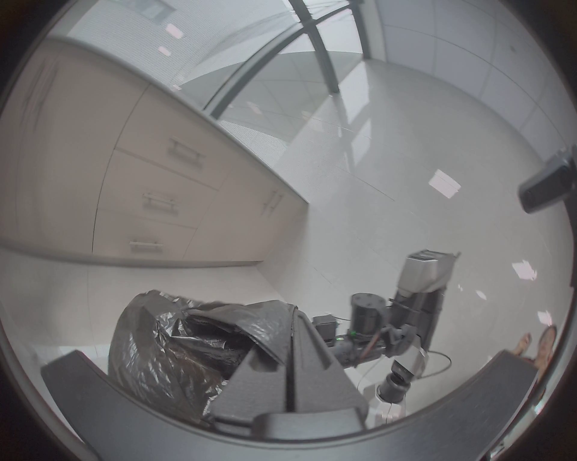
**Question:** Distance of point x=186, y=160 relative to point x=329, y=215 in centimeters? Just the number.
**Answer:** 104.8

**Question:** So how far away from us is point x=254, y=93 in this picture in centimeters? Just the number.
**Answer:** 89.3

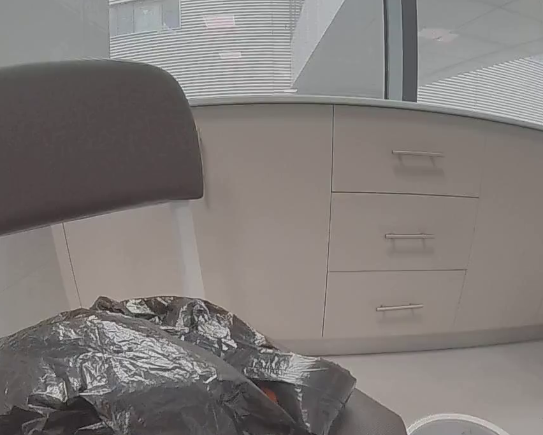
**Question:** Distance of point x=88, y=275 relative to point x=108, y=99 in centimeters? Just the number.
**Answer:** 67.9

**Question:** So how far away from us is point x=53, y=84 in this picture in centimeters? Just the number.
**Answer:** 34.4

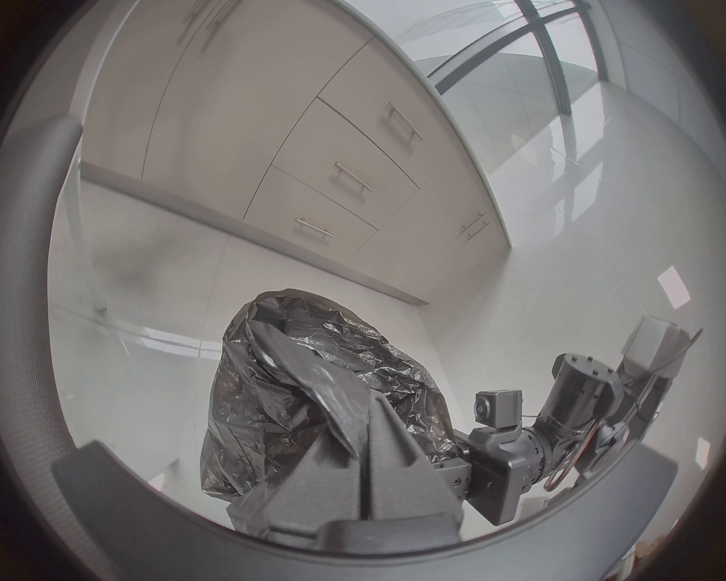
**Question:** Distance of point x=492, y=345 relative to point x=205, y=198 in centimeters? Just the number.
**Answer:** 149.9

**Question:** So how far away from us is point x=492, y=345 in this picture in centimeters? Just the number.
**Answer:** 100.1

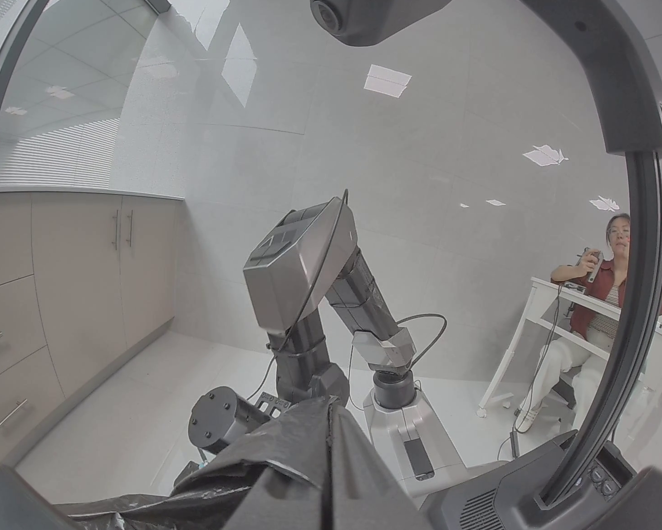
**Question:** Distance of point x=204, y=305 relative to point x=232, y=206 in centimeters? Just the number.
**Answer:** 57.2

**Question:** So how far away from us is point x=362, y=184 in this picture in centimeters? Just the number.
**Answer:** 113.2

